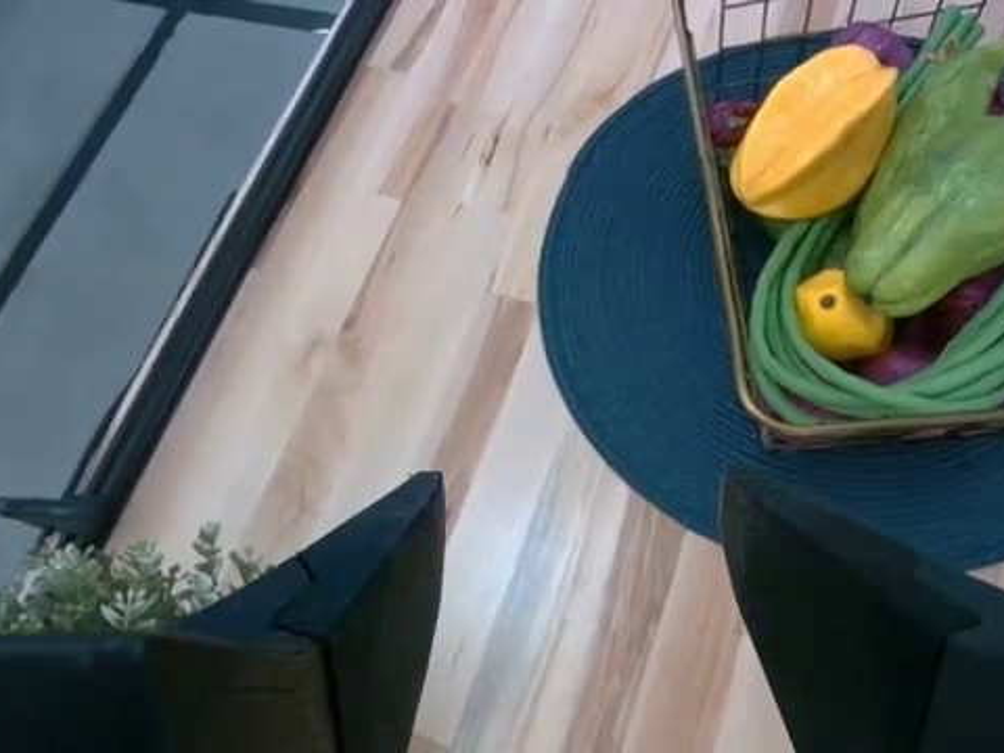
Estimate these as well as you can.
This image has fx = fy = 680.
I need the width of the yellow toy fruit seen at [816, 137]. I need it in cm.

6.7 centimetres

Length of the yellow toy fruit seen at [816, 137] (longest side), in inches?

Estimated 3.7 inches.

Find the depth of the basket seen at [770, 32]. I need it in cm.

Looks like 50.7 centimetres.

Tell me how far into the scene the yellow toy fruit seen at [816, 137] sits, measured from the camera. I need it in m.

I'd say 0.344 metres.

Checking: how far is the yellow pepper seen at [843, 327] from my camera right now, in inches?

13.0 inches, roughly.

